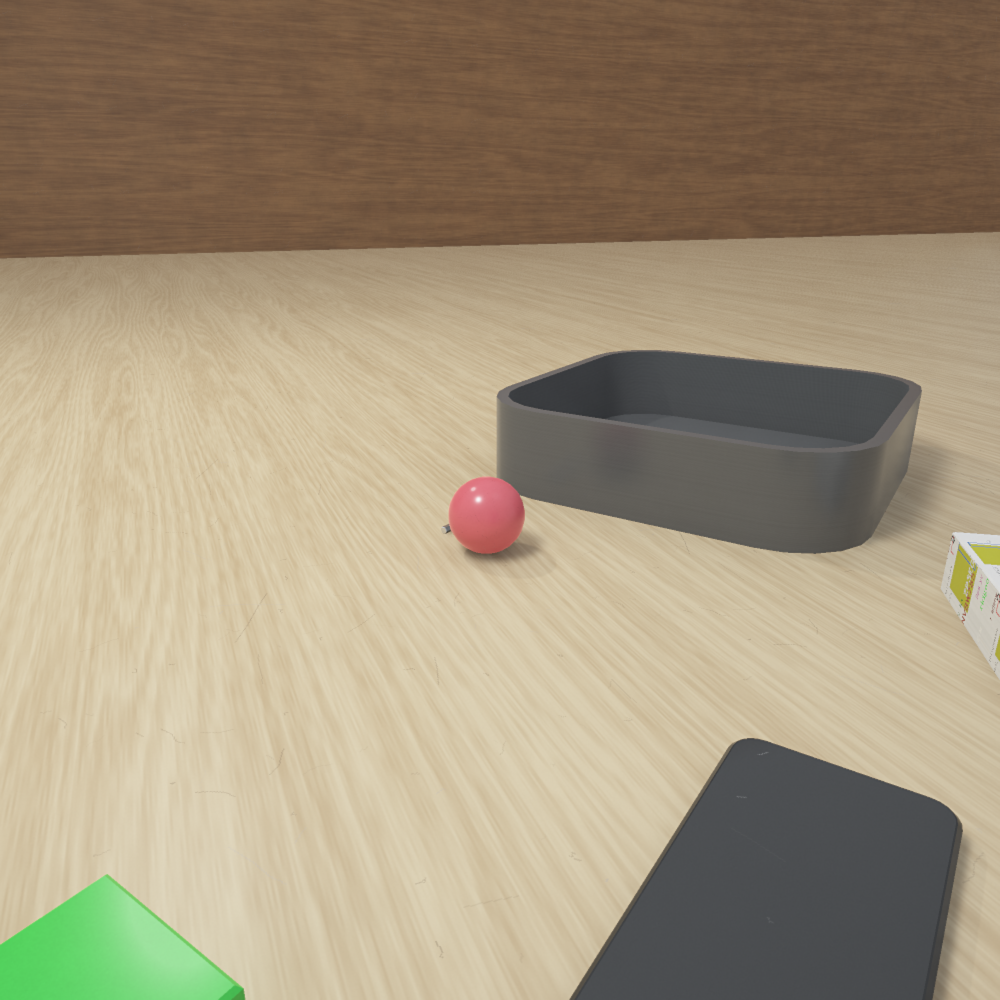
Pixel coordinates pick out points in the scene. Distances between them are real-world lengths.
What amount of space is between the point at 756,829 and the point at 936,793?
0.228ft

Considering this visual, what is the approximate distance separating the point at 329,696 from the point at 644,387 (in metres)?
0.45

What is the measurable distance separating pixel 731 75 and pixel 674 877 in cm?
340.1

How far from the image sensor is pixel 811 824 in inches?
9.14

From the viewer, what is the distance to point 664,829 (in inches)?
9.52

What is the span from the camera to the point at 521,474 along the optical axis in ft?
1.65

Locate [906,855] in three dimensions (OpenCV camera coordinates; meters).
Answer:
(0.110, 0.096, 0.221)

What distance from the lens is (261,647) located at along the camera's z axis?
1.111 feet

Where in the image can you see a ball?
(486,515)

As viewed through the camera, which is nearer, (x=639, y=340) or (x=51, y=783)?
(x=51, y=783)

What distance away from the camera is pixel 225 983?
15.4cm

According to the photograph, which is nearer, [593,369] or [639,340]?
[593,369]

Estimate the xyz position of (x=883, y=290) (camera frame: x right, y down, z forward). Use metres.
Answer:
(0.735, -0.401, 1.567)

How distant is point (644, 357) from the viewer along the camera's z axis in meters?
0.67

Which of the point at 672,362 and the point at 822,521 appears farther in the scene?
the point at 672,362

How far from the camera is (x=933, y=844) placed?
22.5 centimetres

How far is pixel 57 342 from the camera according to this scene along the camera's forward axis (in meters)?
1.03

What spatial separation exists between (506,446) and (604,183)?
2754 millimetres
